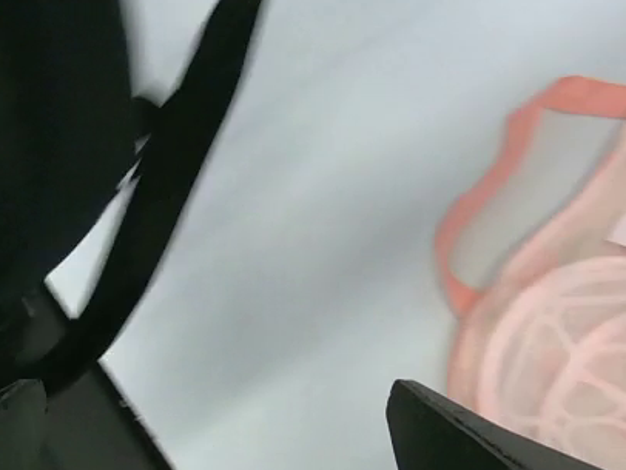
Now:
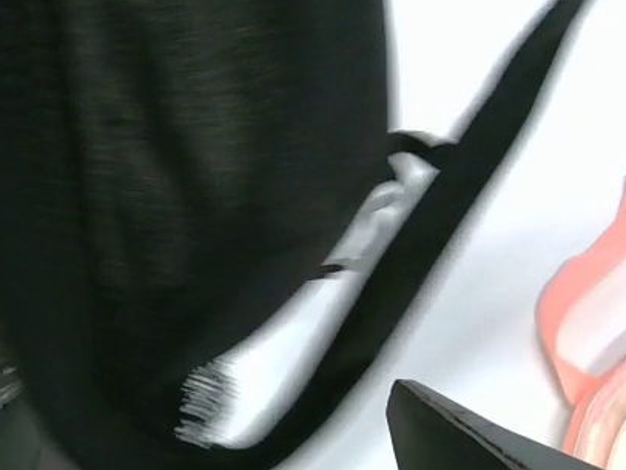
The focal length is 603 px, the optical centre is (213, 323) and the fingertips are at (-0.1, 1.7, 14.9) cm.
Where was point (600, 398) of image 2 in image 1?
[480, 308]
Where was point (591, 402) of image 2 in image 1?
[474, 312]
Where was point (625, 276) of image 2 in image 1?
[503, 205]
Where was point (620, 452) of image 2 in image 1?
[493, 349]
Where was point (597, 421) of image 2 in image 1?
[477, 326]
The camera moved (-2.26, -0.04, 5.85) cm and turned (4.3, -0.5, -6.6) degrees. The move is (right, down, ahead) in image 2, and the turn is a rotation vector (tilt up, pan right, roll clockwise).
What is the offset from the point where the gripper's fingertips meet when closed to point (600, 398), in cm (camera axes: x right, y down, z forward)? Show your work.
Match in image 1: (480, 308)
Lens distortion: small
Without the rotation = (480, 308) rotated by (-4.3, 0.5, 6.6) degrees = (484, 385)
Parallax in x = 484 - 600 = -116 px
Pixels from centre = 484 - 213 = 271 px
Depth = (focal length * move right - pixels from centre * move ahead) / parallax = (603 * (-2.26) - 271 * 5.85) / (-116) = (-1362.78 - 1585.35) / (-116) = -2948.13 / (-116) = 25.4 cm
Right of the camera ~ 16.6 cm
Down from the camera ~ 3.2 cm
Offset = (right, down, depth) - fingertips = (16.6, 3.2, 25.4) - (-0.1, 1.7, 14.9) = (16.7, 1.5, 10.5) cm
Would the fingertips close on that exact spot? no
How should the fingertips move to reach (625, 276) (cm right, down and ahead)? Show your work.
Match in image 1: (503, 205)
Lens distortion: small
Without the rotation = (503, 205) rotated by (-4.3, 0.5, 6.6) degrees = (516, 285)
Parallax in x = 516 - 625 = -109 px
Pixels from centre = 516 - 213 = 303 px
Depth = (focal length * move right - pixels from centre * move ahead) / parallax = (603 * (-2.26) - 303 * 5.85) / (-109) = (-1362.78 - 1772.55) / (-109) = -3135.33 / (-109) = 28.8 cm
Right of the camera ~ 20.1 cm
Down from the camera ~ -2.2 cm
Offset = (right, down, depth) - fingertips = (20.1, -2.2, 28.8) - (-0.1, 1.7, 14.9) = (20.2, -3.9, 13.9) cm
Would the fingertips close on that exact spot? no
